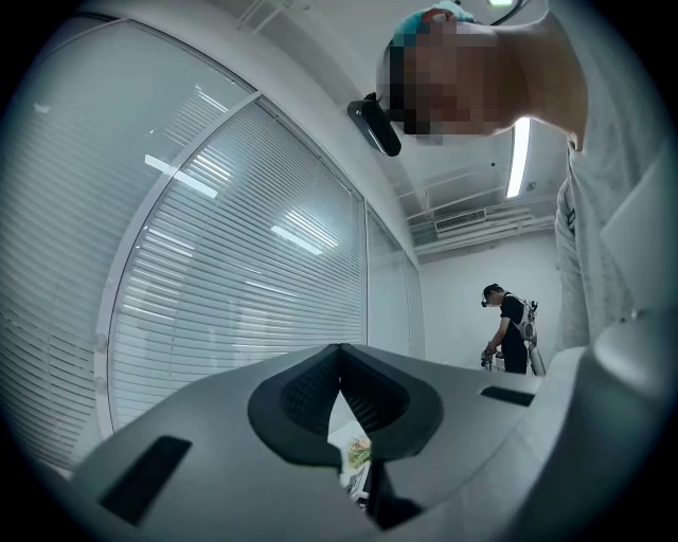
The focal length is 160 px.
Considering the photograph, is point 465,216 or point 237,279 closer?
point 237,279

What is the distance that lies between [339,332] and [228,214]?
70.1 centimetres

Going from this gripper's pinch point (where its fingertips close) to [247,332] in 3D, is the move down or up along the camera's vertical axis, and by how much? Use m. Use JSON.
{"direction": "down", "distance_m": 0.144}

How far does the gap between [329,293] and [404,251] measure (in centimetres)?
167.6

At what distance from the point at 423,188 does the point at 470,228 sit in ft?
3.504

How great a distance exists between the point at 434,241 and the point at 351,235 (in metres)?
2.415

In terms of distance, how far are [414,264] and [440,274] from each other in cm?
65.1

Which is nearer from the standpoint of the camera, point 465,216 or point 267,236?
point 267,236

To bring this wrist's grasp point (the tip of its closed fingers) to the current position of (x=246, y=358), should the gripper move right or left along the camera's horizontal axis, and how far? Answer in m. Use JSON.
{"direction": "left", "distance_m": 0.296}

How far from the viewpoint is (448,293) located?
2.568 metres

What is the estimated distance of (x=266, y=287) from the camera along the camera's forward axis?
0.523m

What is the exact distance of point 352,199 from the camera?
1187 mm

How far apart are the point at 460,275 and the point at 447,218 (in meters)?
1.094

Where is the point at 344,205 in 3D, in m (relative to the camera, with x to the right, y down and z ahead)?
(0.035, -0.443, 1.064)

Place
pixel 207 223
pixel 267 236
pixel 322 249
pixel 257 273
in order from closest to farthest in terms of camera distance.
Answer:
pixel 207 223 → pixel 257 273 → pixel 267 236 → pixel 322 249

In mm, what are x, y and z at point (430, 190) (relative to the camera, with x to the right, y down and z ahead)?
(1489, -1308, 2258)

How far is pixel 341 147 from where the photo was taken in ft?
3.912

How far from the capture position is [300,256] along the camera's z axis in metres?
0.669

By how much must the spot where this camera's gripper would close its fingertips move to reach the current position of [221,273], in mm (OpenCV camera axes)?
(-352, -41, 297)

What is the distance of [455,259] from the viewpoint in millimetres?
2733

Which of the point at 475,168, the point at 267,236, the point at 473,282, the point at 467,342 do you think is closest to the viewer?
the point at 267,236

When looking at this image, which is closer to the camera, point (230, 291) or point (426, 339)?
point (230, 291)

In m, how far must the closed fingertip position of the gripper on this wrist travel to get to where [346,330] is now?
0.774

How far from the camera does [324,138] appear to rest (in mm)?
993

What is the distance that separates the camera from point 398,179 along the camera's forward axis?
2.254m

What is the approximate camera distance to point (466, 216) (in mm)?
2151

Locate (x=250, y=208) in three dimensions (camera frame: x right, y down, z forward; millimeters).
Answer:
(-319, -221, 509)
